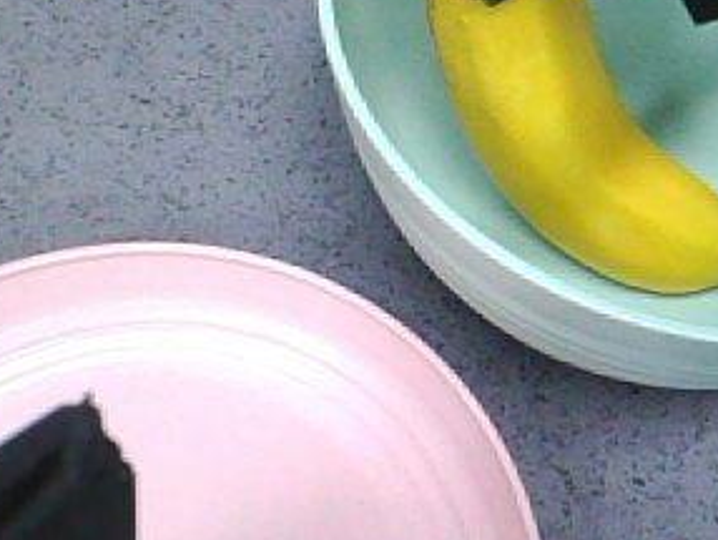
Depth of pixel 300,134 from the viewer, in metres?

0.389 m

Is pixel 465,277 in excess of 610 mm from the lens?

No

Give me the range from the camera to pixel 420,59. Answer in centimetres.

36.1 cm

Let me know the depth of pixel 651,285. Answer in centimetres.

33.4 cm

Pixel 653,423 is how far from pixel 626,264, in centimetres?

4.9 cm

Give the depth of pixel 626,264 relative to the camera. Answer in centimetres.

32.7 cm

